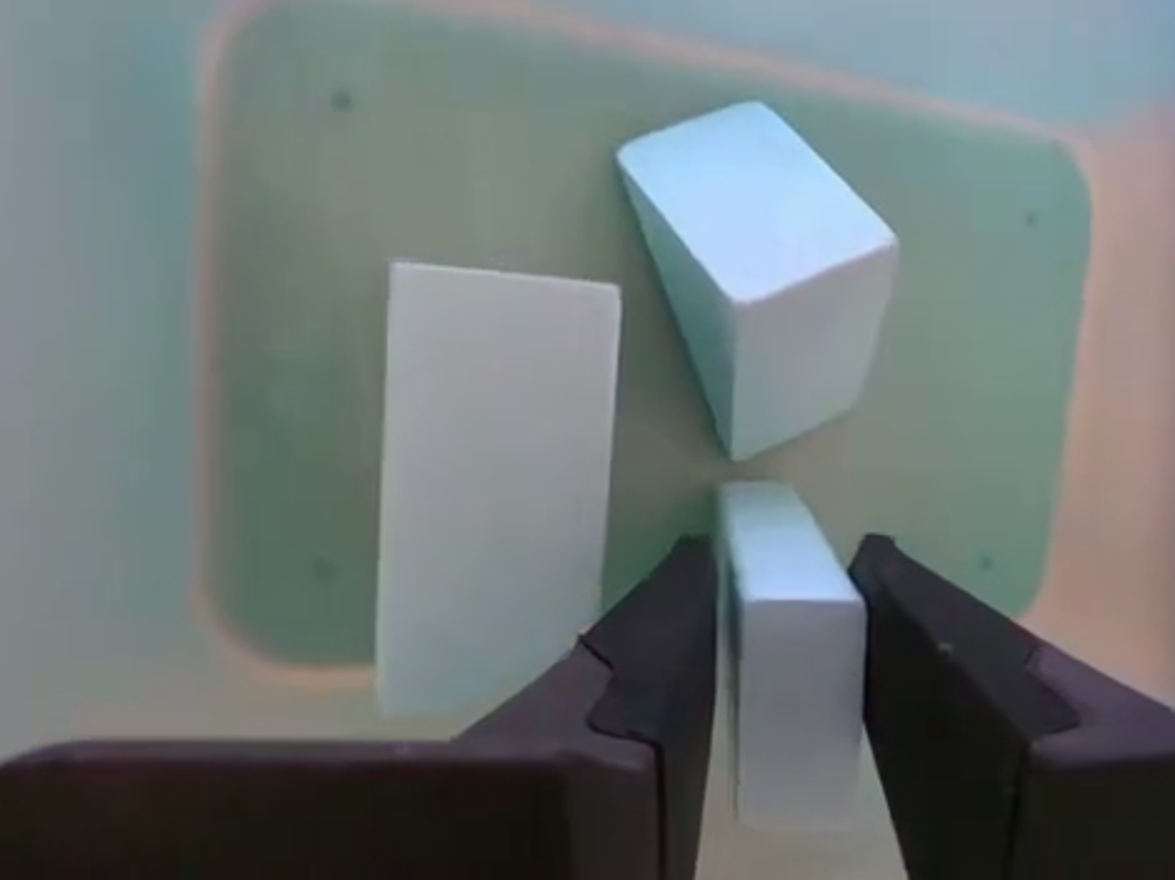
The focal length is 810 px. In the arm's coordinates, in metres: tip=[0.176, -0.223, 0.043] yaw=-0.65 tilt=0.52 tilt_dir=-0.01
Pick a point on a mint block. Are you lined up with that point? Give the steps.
Mint block: pixel (791, 636)
Where the gripper would land: (771, 579)
Gap right in the image ~ -0.009 m, after correcting for the viewing angle (in raw pixels, the point is right of the landing spot)
Gap up in the image ~ -0.002 m
Image right, in the arm's axes = (cos(yaw), sin(yaw)) = (cos(-0.65), sin(-0.65)) = (0.796, -0.605)
Image up, in the arm's axes = (-sin(yaw), cos(yaw)) = (0.605, 0.796)
Move = gap right * image right + gap up * image up = -0.009 * (0.796, -0.605) + (-0.002) * (0.605, 0.796) = (-0.008, 0.004) m
Target = tip + move = (0.176, -0.223) + (-0.008, 0.004) = (0.168, -0.219) m
Distance to move = sqrt((-0.008)**2 + 0.004**2) = 0.009 m
Lined up (within 0.02 m)? 0.009 < 0.02, so yes
